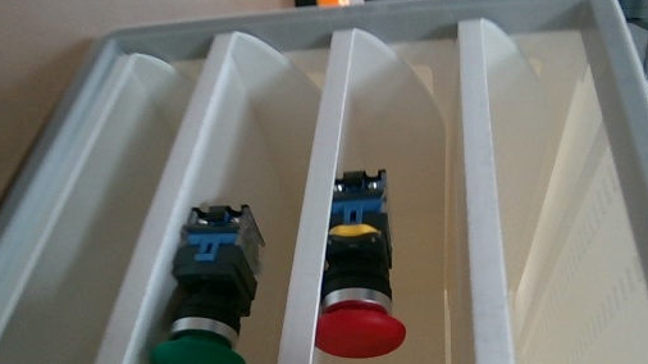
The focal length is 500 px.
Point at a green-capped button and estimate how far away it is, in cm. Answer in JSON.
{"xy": [202, 359], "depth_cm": 20.4}
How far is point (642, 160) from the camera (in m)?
0.192
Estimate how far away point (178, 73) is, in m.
0.295
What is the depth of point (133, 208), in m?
0.275
